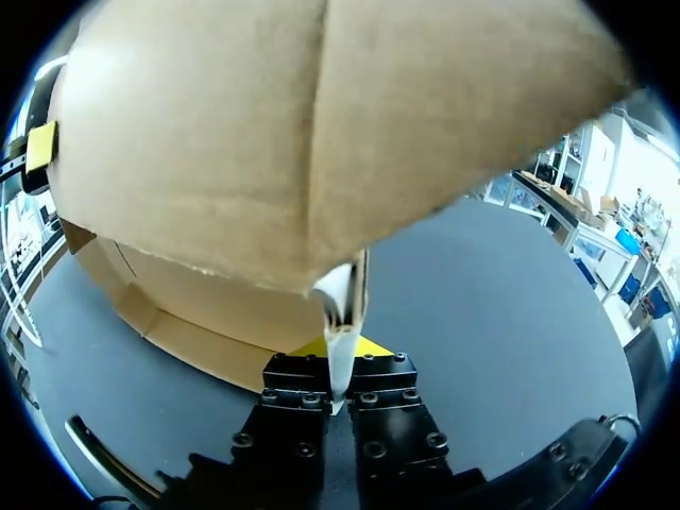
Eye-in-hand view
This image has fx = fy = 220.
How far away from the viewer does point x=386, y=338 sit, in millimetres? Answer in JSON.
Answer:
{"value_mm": 175}
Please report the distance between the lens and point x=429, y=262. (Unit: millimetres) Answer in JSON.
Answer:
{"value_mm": 261}
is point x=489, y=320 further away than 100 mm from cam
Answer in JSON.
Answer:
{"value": true}
